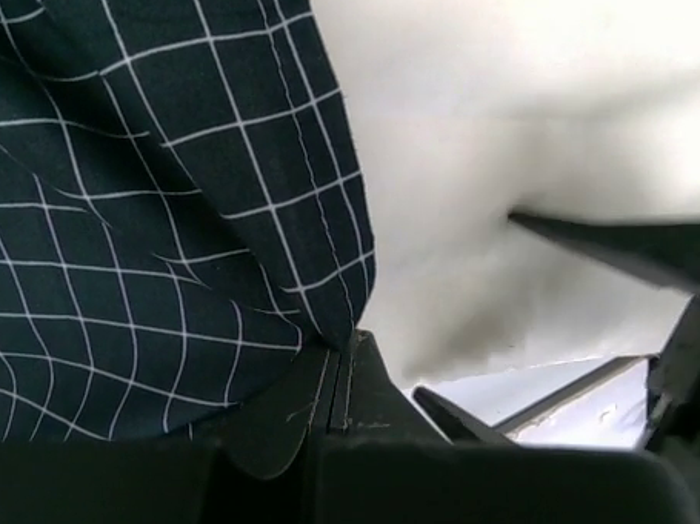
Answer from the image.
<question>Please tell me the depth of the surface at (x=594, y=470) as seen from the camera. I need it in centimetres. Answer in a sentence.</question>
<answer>That's 3.3 cm.</answer>
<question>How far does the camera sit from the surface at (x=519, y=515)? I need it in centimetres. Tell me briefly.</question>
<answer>About 3.1 cm from the camera.</answer>
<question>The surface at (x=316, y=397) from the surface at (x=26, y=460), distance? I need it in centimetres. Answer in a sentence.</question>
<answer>It comes to 6.3 cm.</answer>
